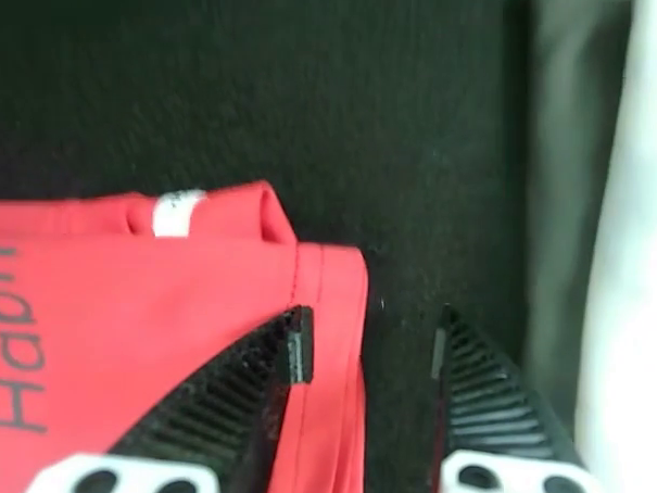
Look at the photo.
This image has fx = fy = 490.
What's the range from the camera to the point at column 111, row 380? 14.0cm
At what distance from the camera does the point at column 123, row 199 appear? 14.2cm
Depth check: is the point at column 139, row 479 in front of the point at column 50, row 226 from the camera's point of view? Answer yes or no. Yes
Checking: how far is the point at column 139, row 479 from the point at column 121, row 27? 11.5cm
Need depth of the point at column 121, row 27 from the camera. 13.4cm
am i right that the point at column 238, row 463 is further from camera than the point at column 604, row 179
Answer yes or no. No
